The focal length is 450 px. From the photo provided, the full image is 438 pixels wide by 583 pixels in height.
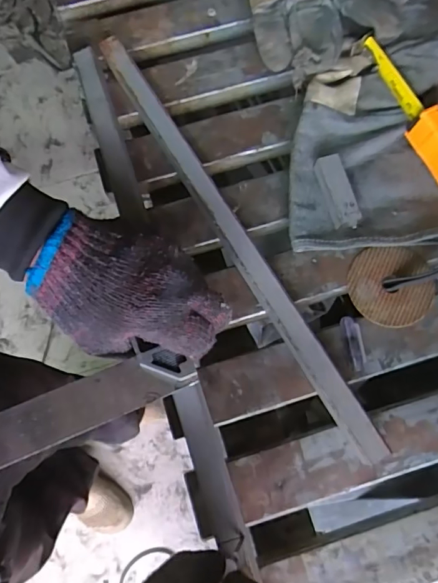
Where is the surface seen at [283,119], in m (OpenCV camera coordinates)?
(0.063, -0.167, 0.436)

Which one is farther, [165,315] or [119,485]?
[119,485]

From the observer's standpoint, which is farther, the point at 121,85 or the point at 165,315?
the point at 121,85

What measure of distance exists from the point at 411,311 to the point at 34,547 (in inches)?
25.04

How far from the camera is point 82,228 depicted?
0.304 m

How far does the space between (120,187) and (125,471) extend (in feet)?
3.046

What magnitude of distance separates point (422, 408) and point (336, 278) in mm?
126

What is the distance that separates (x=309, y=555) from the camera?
0.332m

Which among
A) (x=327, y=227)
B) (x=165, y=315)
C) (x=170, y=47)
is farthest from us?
(x=170, y=47)

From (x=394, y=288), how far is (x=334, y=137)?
0.151 metres

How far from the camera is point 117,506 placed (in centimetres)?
108.4

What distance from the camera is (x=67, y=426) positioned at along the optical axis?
0.295 metres

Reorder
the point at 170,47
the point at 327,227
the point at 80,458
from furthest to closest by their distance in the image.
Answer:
the point at 80,458
the point at 170,47
the point at 327,227

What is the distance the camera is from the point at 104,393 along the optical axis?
0.998 feet

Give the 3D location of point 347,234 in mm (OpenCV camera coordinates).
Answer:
(113, -50, 396)

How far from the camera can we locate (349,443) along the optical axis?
0.351 m

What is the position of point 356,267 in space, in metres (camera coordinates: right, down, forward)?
(0.120, -0.021, 0.391)

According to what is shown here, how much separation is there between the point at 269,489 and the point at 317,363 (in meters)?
0.104

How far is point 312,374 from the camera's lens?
1.143 ft

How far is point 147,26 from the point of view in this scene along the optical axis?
0.467 meters

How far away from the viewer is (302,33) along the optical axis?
42.1 centimetres

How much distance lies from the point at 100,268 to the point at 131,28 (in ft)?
1.016

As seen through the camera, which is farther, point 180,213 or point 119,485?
point 119,485
